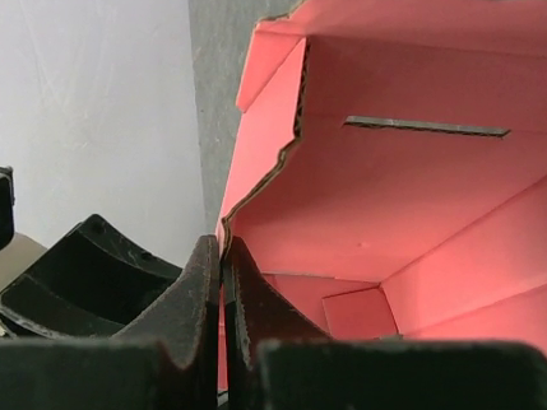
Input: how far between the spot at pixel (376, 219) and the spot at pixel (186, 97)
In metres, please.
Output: Somewhere around 0.584 m.
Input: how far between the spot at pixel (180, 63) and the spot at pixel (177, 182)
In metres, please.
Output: Somewhere around 0.175 m.
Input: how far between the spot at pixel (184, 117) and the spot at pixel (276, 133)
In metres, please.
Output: Somewhere around 0.639 m.
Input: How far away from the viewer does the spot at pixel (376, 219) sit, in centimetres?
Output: Approximately 16.9 cm.
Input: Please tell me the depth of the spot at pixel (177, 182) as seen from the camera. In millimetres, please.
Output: It's roughly 738 mm from the lens.
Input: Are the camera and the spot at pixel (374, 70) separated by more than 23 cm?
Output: no
